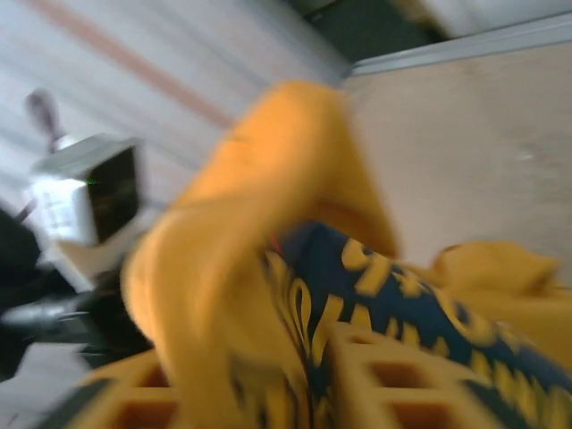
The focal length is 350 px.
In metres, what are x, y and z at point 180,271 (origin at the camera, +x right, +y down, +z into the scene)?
(-0.021, 0.012, 0.072)

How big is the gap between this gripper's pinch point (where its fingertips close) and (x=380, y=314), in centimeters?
2.6

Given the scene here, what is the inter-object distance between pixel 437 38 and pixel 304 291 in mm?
728

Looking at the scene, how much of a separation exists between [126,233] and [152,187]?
584 mm

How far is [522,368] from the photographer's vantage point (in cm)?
10.4

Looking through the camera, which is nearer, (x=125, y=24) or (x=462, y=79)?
(x=462, y=79)

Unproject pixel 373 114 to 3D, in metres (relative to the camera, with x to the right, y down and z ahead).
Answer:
(0.162, -0.177, 0.638)

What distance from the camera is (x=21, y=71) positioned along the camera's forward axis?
60.1 centimetres

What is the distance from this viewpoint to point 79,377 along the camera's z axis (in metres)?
0.75

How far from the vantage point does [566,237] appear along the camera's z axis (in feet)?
1.02

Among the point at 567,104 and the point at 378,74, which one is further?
the point at 378,74

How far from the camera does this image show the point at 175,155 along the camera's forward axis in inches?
29.10

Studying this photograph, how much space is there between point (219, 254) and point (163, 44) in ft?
2.37

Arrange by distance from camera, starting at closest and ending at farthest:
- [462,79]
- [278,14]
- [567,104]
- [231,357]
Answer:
1. [231,357]
2. [567,104]
3. [462,79]
4. [278,14]

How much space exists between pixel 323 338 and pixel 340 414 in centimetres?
1.9

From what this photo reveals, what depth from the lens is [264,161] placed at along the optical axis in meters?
0.10

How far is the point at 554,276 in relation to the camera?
0.993 ft

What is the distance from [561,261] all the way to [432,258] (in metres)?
0.13

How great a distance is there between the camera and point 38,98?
2.034 ft

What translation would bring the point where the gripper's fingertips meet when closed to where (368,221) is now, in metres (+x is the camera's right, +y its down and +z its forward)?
(0.030, -0.031, 0.032)

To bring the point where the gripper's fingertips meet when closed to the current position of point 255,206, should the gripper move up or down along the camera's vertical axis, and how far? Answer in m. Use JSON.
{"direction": "up", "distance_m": 0.035}

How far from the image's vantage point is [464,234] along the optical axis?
0.39m

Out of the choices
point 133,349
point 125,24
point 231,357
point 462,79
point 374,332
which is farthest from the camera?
point 125,24

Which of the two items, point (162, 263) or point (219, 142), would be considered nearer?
point (162, 263)

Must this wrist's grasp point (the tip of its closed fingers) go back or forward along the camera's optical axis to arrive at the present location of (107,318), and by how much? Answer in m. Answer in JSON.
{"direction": "forward", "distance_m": 0.070}

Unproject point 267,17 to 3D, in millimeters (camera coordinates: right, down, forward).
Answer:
(-33, -402, 722)

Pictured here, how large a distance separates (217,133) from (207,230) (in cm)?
71.8
